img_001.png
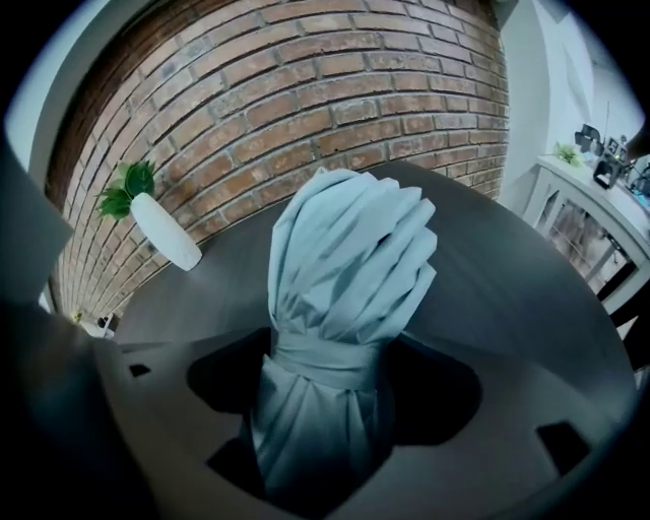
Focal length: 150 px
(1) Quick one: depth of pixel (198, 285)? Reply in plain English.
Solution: Pixel (198, 285) sits about 24.4 cm away.
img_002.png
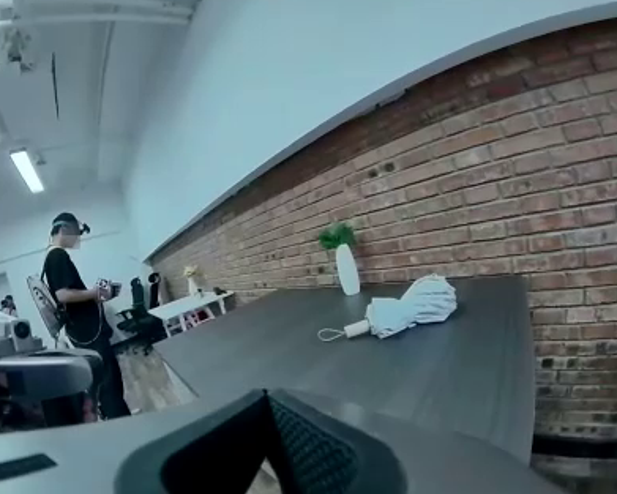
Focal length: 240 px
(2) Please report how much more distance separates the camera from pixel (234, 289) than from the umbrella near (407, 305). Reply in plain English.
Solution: Roughly 126.6 cm.
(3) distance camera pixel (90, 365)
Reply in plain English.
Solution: Around 11.2 cm.
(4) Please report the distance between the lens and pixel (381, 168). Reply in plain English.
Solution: 91.5 cm or so.
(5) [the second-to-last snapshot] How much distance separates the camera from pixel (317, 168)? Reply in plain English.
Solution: It's roughly 35.1 cm from the lens.
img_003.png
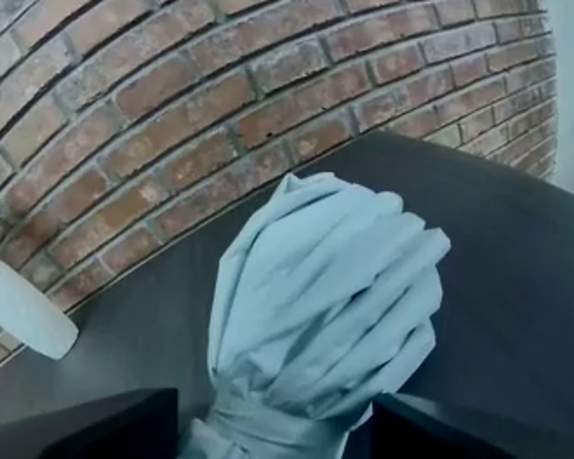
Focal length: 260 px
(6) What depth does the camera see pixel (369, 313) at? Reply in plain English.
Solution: Looks like 9.4 cm.
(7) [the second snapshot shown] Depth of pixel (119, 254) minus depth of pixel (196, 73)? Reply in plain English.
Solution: Pixel (119, 254) is 221.1 cm farther back.
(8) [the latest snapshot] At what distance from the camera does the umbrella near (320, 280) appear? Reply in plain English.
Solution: Approximately 9.6 cm.
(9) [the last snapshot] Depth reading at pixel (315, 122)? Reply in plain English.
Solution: Around 40.7 cm.
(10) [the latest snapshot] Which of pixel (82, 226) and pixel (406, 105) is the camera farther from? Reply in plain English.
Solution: Pixel (406, 105) is further.
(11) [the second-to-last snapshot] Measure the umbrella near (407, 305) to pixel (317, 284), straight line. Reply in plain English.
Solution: They're about 70.4 cm apart.
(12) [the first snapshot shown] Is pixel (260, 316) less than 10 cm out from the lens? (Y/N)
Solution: N
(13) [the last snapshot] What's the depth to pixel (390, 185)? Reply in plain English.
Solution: Approximately 29.0 cm.
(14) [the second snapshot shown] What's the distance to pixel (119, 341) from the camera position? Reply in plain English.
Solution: 315.2 cm, roughly.
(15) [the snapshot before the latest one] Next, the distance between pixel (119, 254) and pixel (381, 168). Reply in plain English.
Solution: My estimate is 460.6 cm.
